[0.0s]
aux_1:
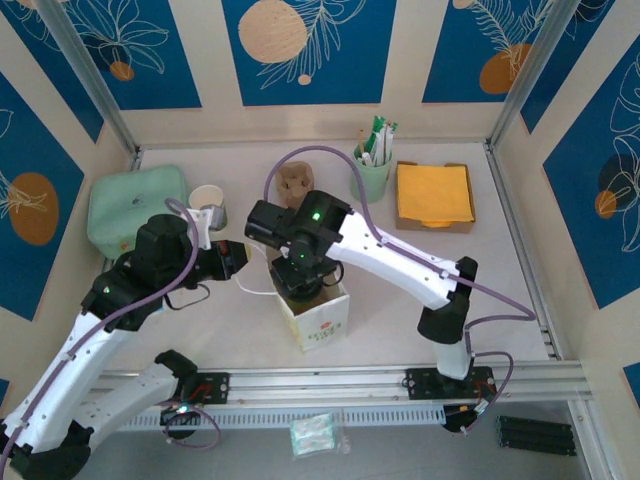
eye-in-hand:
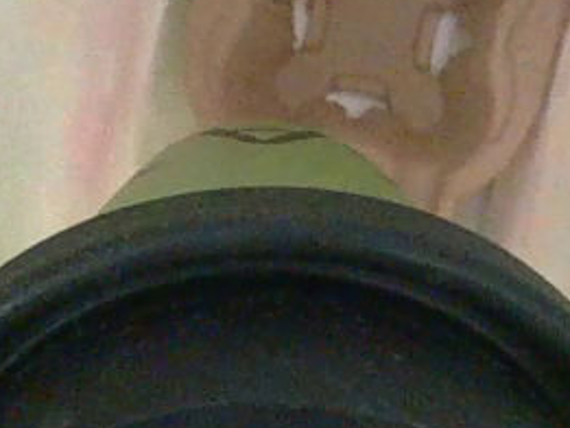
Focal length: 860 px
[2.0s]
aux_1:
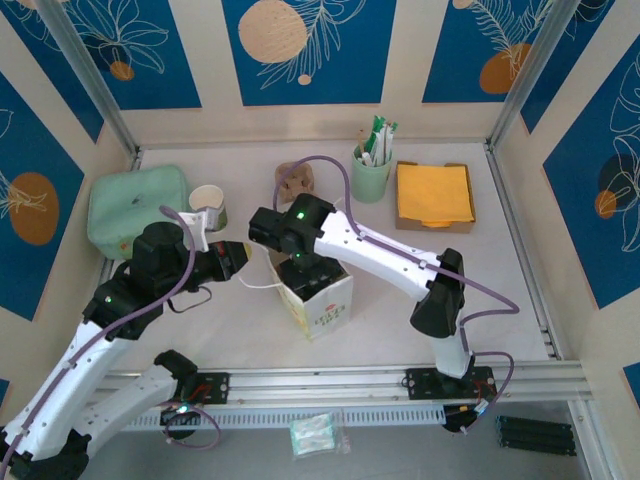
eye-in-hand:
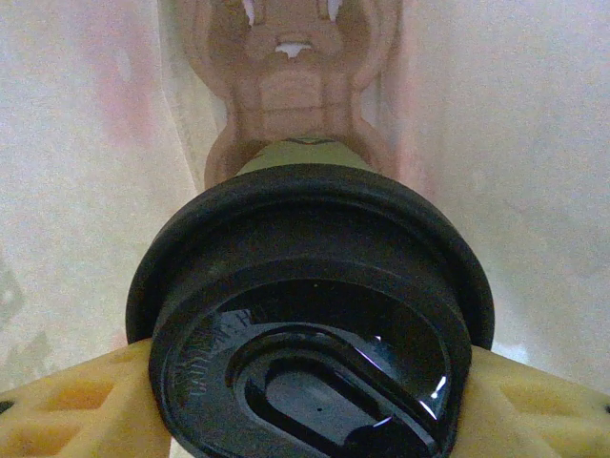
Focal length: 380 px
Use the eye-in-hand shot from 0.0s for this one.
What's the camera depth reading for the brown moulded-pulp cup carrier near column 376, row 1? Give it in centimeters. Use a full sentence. The brown moulded-pulp cup carrier near column 376, row 1 lies at roughly 29.3 cm from the camera.
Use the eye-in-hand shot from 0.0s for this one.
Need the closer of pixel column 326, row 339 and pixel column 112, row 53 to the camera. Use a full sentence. Between pixel column 326, row 339 and pixel column 112, row 53, the one that comes first in depth is pixel column 326, row 339.
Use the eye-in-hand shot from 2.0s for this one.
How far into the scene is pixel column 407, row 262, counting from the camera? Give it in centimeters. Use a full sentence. The distance from the camera to pixel column 407, row 262 is 7.2 cm.
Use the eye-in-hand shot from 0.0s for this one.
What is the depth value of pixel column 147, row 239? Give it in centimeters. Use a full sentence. The picture puts pixel column 147, row 239 at a depth of 7.4 cm.
